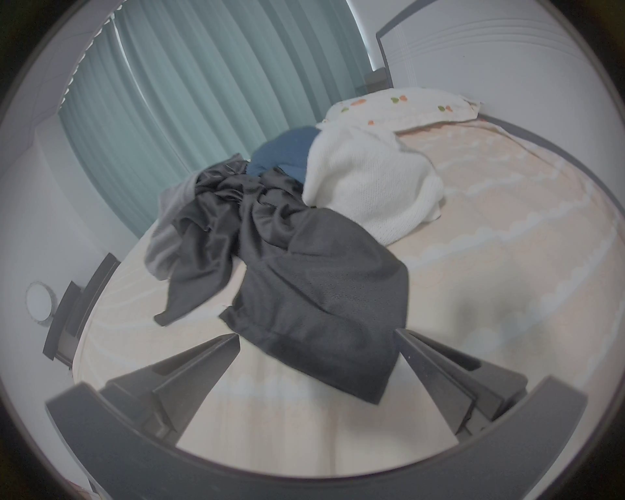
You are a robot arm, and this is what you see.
| measured distance the surface at (264, 166) to the surface at (399, 211) | 0.220 m. |
| measured distance the surface at (375, 165) to the surface at (164, 199) | 0.375 m. |
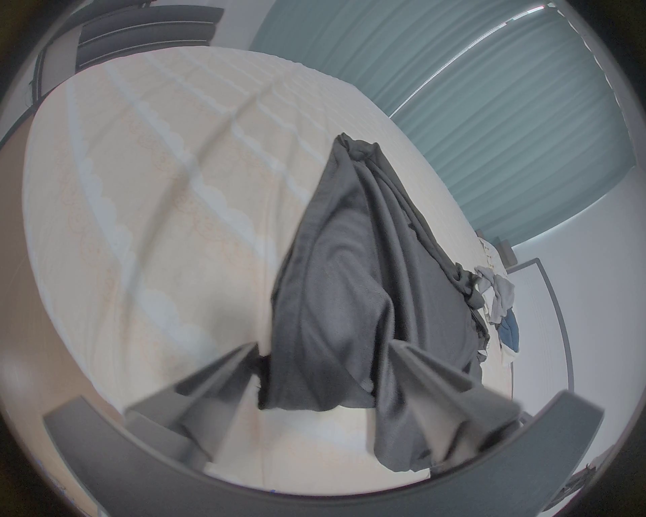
| measured distance the surface at (276, 262) to the surface at (352, 235) | 0.081 m. |
| measured distance the surface at (390, 185) to the surface at (288, 305) | 0.243 m. |
